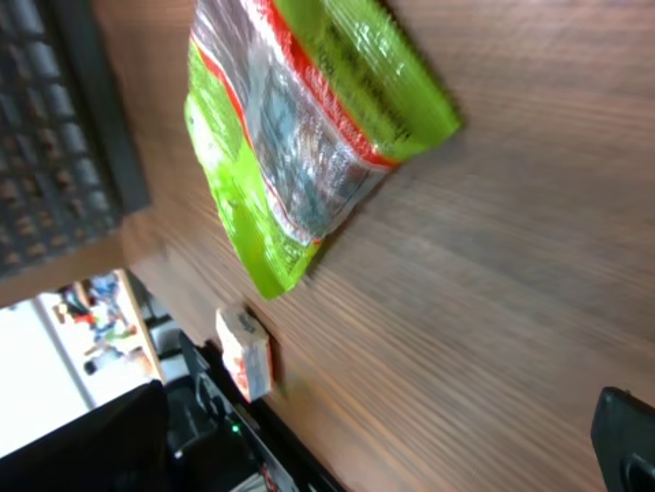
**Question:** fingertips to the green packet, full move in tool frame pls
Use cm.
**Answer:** The fingertips need to go 2.3 centimeters to the left, 5.1 centimeters up and 9.3 centimeters forward.

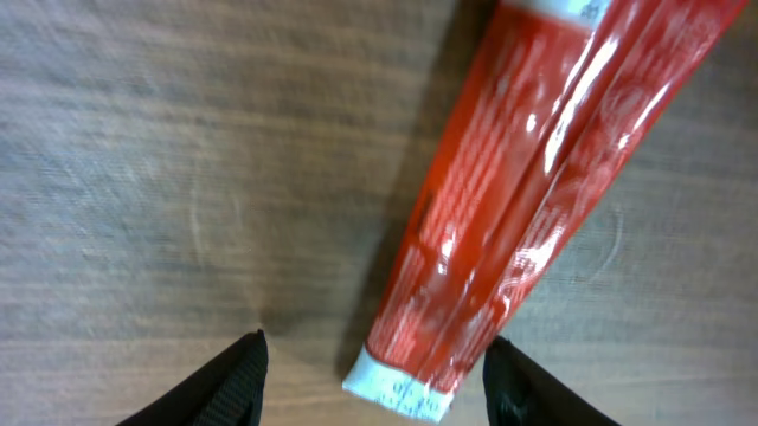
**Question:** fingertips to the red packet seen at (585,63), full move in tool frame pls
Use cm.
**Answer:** The fingertips need to go 3.1 centimeters to the right, 6.8 centimeters up and 1.2 centimeters back.

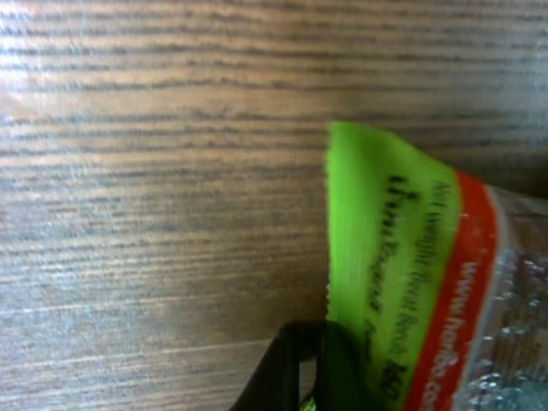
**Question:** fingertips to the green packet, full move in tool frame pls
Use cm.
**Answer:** The fingertips need to go 4.2 centimeters to the right, 2.2 centimeters up and 0.8 centimeters back.

